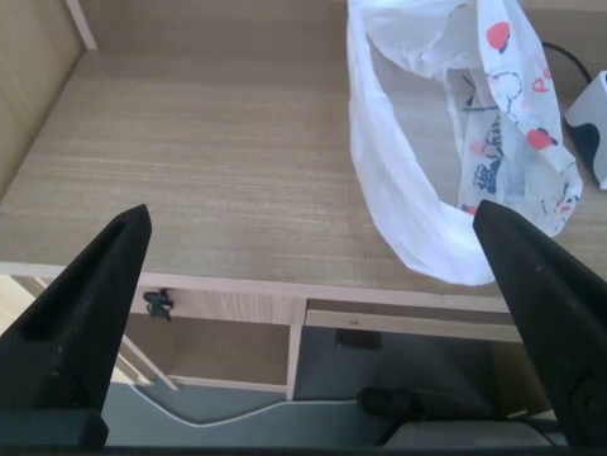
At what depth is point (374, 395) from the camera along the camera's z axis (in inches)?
39.16

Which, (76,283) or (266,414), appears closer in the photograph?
(76,283)

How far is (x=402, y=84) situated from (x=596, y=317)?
0.473 m

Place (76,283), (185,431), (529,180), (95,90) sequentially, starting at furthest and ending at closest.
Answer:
1. (185,431)
2. (95,90)
3. (529,180)
4. (76,283)

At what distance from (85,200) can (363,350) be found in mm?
817

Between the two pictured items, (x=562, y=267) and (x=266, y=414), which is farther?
(x=266, y=414)

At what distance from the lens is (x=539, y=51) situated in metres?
0.449

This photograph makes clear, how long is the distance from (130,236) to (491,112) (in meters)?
0.460

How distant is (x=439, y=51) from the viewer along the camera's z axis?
0.509 metres

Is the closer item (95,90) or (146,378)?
(95,90)

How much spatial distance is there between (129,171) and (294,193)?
0.564 ft

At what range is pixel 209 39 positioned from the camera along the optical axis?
0.562 metres

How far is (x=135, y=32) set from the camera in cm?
56.5

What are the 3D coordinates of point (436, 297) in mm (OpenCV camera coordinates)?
(113, 60, 374)

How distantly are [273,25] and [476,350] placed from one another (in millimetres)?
893

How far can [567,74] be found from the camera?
0.561m

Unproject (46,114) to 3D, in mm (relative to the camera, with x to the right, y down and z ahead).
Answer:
(-304, -133, 476)

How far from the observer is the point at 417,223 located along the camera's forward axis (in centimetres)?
32.9

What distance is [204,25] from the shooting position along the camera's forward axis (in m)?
0.582

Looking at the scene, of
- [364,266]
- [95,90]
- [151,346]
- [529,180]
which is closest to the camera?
[364,266]

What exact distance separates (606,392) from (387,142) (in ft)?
0.897

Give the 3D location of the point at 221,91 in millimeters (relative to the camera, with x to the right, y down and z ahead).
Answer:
(-100, -162, 504)

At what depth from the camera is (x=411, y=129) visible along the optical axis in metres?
0.483
